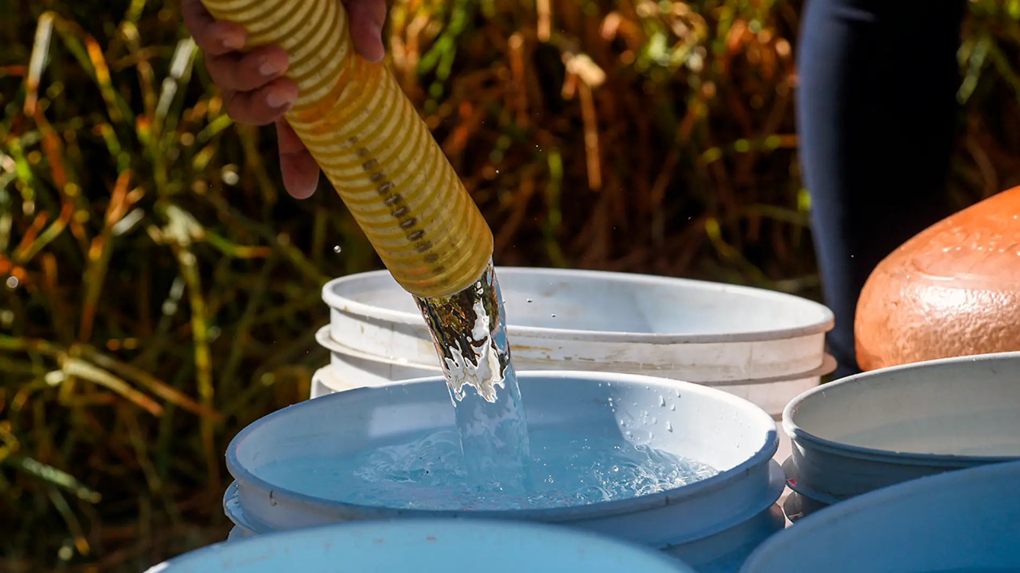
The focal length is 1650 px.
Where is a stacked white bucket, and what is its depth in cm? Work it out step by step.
Position in the image: (594, 332)
Edges: (325, 328), (822, 337)
Apparent size = √((822 − 325)² + (337 − 328)²) = 497 px
Real size ≈ 34.6 cm
Distance from the camera = focal length × real size ÷ apparent size = 1650 × 34.6 ÷ 497 = 114.9 cm
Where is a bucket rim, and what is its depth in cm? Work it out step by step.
Position in the image: (531, 513)
Edges: (230, 472), (776, 448)
Apparent size = √((776 − 230)² + (472 − 448)²) = 547 px
Real size ≈ 26.0 cm
Distance from the camera = focal length × real size ÷ apparent size = 1650 × 26.0 ÷ 547 = 78.4 cm
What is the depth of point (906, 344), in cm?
107.4
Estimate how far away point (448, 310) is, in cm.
93.8
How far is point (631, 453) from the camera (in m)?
1.013
